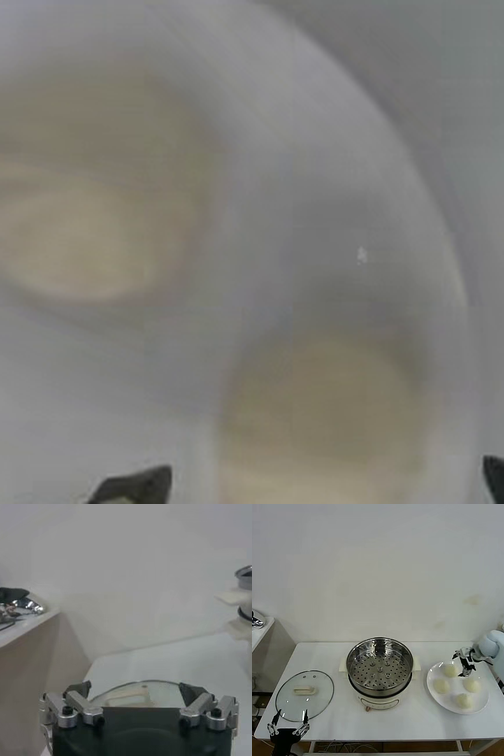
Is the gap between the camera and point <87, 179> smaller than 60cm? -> Yes.
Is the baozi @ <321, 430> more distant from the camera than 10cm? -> Yes.
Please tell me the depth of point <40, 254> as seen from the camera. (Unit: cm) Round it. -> 27
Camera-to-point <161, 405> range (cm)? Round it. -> 29
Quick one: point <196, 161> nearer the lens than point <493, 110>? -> Yes.
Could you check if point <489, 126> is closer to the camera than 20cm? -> No.
